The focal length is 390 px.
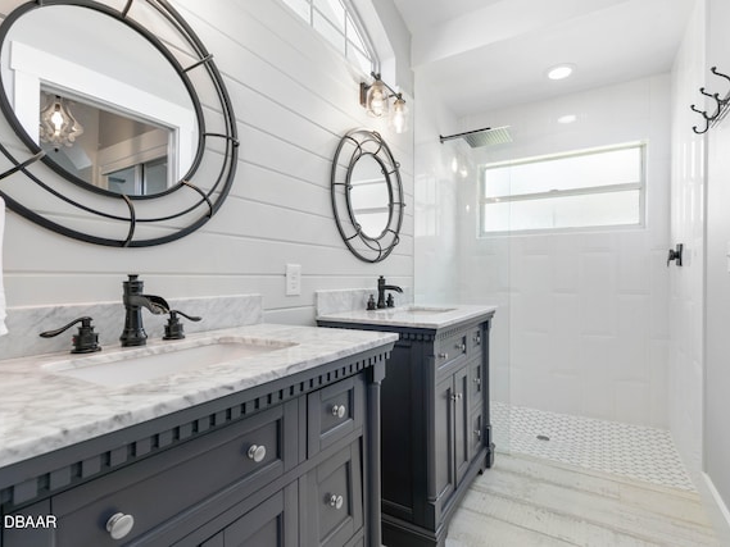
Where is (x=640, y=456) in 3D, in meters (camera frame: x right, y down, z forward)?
(1.62, 1.08, 2.32)

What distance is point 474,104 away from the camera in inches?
122

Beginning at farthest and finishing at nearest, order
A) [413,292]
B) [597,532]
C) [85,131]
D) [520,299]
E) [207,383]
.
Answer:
[520,299]
[413,292]
[597,532]
[85,131]
[207,383]

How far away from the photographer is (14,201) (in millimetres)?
838

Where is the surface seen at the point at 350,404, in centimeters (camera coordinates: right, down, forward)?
(-4, 34, 103)

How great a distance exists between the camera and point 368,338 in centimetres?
106

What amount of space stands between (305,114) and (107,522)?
154 centimetres

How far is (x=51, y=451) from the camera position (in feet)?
1.41

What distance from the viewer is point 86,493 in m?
0.49

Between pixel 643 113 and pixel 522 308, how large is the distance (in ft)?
5.19

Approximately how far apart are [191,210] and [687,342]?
8.24 ft

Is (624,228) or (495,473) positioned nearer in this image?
(495,473)

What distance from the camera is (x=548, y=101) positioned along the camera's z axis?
3.00 metres

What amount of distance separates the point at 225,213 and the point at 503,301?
2026 millimetres

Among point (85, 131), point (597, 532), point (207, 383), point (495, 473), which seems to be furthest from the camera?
point (495, 473)

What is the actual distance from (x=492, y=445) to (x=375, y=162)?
1717mm

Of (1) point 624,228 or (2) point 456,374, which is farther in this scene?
(1) point 624,228

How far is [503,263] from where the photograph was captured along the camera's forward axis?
8.81ft

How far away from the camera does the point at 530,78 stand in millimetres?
2691

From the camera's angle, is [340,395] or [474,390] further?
[474,390]

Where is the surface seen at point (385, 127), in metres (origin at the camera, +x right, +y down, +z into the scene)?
(0.12, -0.85, 2.29)

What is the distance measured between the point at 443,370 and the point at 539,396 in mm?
1856

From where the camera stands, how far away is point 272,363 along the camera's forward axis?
78 centimetres
